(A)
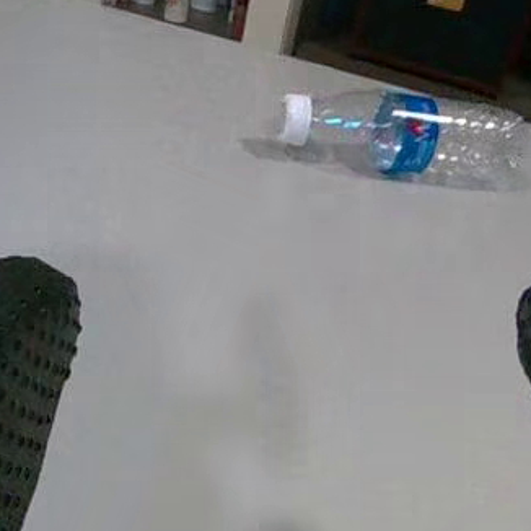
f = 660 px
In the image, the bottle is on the right.
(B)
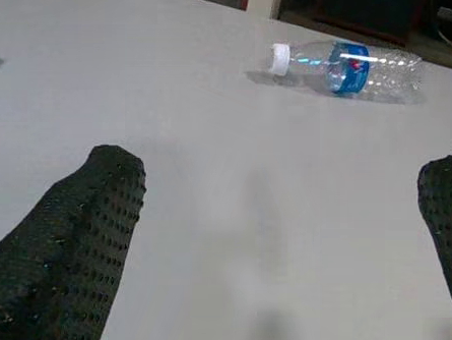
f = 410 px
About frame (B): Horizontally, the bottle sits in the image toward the right.
